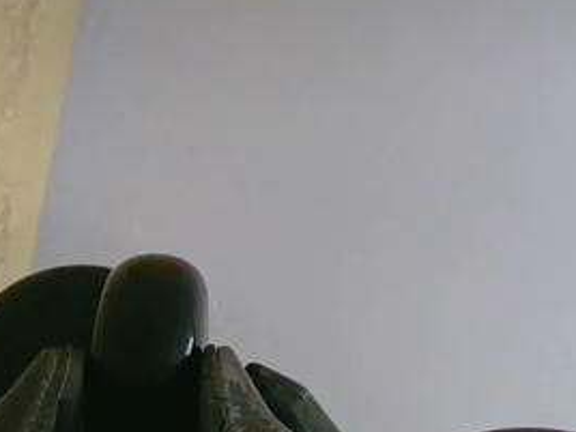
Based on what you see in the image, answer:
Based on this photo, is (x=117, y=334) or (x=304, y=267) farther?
(x=304, y=267)

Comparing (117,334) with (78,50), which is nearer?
(117,334)

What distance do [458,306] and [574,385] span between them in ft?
0.399

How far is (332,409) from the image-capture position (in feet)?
2.505

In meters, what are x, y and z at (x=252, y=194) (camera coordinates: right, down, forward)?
(-0.033, -0.019, 0.752)

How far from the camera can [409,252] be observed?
0.754 meters

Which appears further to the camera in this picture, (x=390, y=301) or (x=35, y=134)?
(x=390, y=301)

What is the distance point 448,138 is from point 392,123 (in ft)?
0.163

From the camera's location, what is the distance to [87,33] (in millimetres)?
743

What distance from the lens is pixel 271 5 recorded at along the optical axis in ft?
2.433

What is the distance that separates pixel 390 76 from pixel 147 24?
22.0 centimetres

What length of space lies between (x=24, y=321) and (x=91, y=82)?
61.3 centimetres

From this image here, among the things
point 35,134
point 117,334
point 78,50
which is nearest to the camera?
point 117,334

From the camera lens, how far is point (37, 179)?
702 mm

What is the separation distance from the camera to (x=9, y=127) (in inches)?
23.93

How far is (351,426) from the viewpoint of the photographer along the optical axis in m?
0.765

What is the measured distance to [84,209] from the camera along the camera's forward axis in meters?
0.754

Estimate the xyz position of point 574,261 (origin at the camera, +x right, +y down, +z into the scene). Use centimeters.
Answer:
(24.5, 3.9, 75.4)

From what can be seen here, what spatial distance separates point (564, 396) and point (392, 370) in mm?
150

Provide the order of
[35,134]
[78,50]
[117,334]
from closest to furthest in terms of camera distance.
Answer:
[117,334] < [35,134] < [78,50]

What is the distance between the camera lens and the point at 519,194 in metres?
0.750

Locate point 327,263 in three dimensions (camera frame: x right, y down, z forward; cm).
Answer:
(3.4, 4.2, 75.6)

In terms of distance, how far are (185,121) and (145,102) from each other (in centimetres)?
4.1
